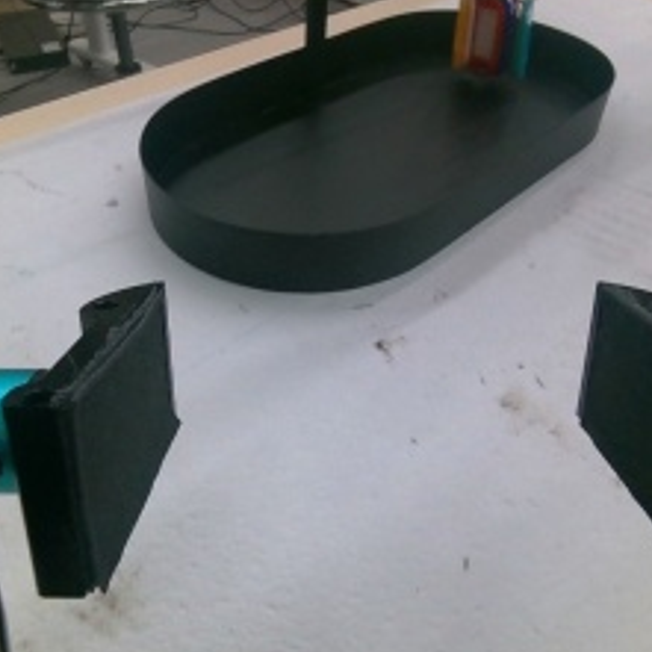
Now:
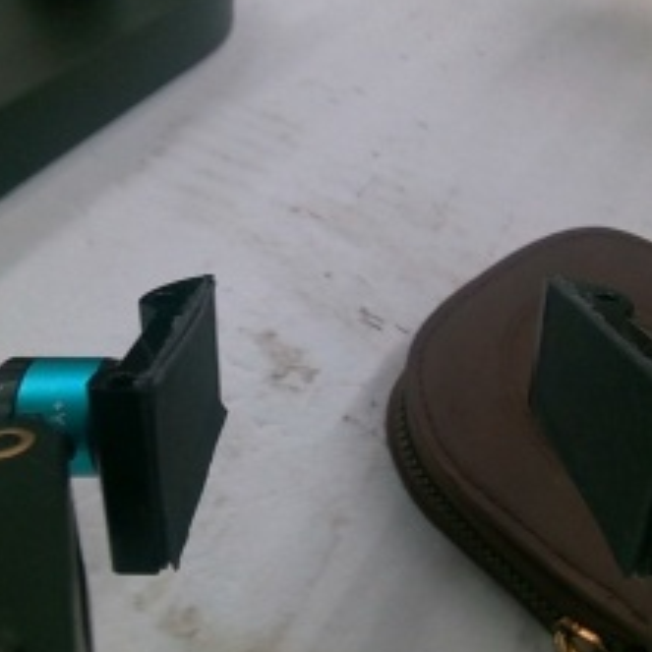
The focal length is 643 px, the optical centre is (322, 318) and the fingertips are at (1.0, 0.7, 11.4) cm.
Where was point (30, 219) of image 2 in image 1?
[488, 246]
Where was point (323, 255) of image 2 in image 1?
out of view
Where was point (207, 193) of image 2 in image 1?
[608, 242]
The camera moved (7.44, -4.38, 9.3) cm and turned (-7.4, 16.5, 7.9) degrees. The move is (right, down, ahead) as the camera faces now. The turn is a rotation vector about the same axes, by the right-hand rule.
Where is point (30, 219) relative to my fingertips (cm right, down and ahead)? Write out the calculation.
Same point in image 1: (488, 246)
Lens distortion: small
Without the rotation = (488, 246) rotated by (7.4, -16.5, -7.9) degrees = (284, 154)
Parallax in x = 284 - 30 = 254 px
Pixels from centre = 284 - 322 = -38 px
Depth = (focal length · move right - pixels from centre · move ahead) / parallax = (643 · 7.44 - (-38) · 9.3) / 254 = (4783.92 - (-353.4)) / 254 = 5137.32 / 254 = 20.2 cm
Right of the camera = (x - centre x) · depth / focal length = (30 - 322) · 20.2 / 643 = -9.2 cm
Down from the camera = (y - centre y) · depth / focal length = (219 - 318) · 20.2 / 643 = -3.1 cm
Offset = (right, down, depth) - fingertips = (-9.2, -3.1, 20.2) - (1.0, 0.7, 11.4) = (-10.2, -3.8, 8.8) cm
Between the fingers? no
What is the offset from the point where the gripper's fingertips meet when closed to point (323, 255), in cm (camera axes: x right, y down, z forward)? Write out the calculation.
Same point in image 1: out of view, so can't triangulate
Depth ≈ 20.7 cm
Right of the camera = (x - centre x) · depth / focal length = (323 - 322) · 20.7 / 643 = 0.0 cm
Down from the camera = (y - centre y) · depth / focal length = (255 - 318) · 20.7 / 643 = -2.0 cm
Offset = (right, down, depth) - fingertips = (0.0, -2.0, 20.7) - (1.0, 0.7, 11.4) = (-1.0, -2.7, 9.3) cm
Between the fingers? no
